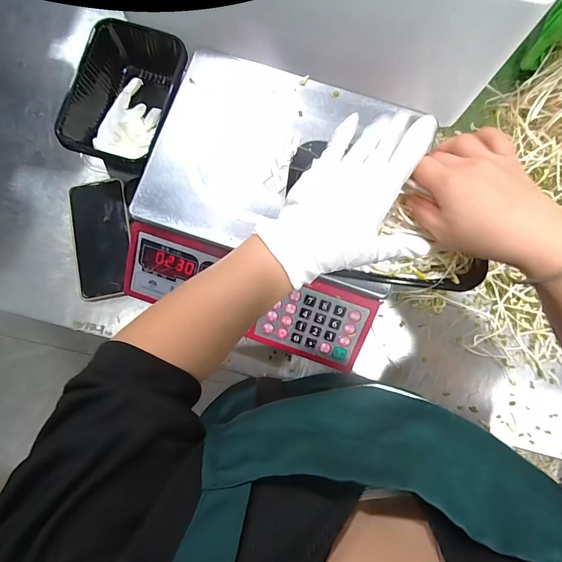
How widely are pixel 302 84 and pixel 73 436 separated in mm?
400

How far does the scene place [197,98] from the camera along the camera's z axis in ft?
1.296

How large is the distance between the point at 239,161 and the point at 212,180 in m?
0.037

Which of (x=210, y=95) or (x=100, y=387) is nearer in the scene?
(x=100, y=387)

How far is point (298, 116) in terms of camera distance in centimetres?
39.1

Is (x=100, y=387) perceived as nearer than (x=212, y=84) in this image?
Yes

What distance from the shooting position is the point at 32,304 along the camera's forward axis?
454 mm

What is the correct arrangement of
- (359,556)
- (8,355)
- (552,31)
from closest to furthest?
(359,556), (552,31), (8,355)

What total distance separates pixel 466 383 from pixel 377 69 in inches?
16.29

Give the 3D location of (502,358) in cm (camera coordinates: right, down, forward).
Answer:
(29.2, 10.3, 45.4)

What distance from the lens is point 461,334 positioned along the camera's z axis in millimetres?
460

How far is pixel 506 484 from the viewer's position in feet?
0.683

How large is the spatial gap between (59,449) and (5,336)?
4.283ft

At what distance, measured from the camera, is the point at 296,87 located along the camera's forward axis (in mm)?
396

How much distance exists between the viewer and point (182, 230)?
36.8cm

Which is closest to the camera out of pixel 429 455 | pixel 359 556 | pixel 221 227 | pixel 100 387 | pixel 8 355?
pixel 359 556

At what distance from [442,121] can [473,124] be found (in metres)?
0.053

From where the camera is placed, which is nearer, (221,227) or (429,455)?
(429,455)

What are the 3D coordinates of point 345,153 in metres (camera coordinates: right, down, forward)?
(0.055, -0.107, 0.290)

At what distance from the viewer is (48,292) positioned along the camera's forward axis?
0.458 metres

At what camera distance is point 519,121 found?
1.644ft

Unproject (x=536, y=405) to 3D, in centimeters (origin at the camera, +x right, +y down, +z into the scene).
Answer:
(33.1, 16.1, 44.5)

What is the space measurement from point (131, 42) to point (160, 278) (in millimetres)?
319
